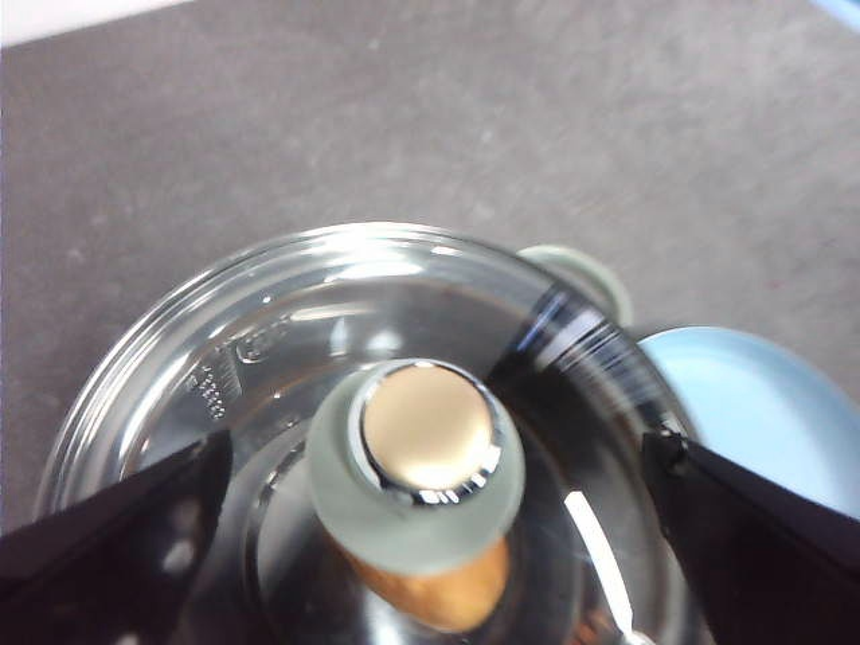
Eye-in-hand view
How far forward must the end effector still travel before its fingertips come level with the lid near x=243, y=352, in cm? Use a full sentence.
Along where the gripper points, the separation between its tips and the lid near x=243, y=352 is 13.0 centimetres.
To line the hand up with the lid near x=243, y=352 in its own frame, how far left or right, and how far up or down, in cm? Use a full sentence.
To center the lid near x=243, y=352 on the tool axis, the gripper moves 8.5 centimetres to the left and 3.4 centimetres down.
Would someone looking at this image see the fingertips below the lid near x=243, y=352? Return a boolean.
True.
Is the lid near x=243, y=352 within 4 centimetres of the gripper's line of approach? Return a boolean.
false
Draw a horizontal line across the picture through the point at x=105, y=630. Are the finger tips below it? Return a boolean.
False.
